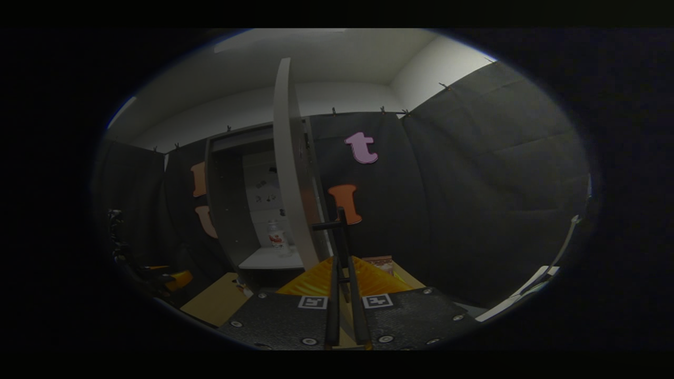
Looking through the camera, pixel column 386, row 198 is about 113.5 cm away.
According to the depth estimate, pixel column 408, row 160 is 118.7 cm from the camera.
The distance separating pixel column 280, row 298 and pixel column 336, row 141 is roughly 122.8 cm.
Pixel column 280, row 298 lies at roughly 6.6 cm from the camera.
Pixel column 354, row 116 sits 123.1 cm from the camera.
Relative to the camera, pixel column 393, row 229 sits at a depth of 111.3 cm.
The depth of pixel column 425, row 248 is 112.2 cm.
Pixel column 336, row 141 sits 118.7 cm from the camera.
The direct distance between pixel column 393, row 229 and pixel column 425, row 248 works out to 35.1 cm.
